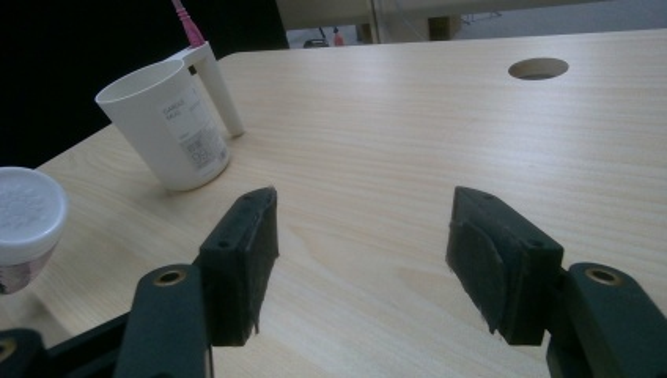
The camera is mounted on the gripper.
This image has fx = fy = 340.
depth margin the spot at pixel (519, 125) over the spot at pixel (603, 237):
8.9 centimetres
the spot at pixel (324, 359)/the spot at pixel (639, 158) farther from lens:
the spot at pixel (639, 158)
distance from camera to the spot at pixel (434, 243):
19.9 centimetres
range the spot at pixel (76, 111) to the spot at pixel (324, 359):
85.9 centimetres
the spot at pixel (76, 111) z-depth:
75.6 centimetres
the spot at pixel (354, 271) depth estimate:
19.8 centimetres
est. distance the spot at pixel (434, 243) to the spot at pixel (519, 125):
13.4 centimetres
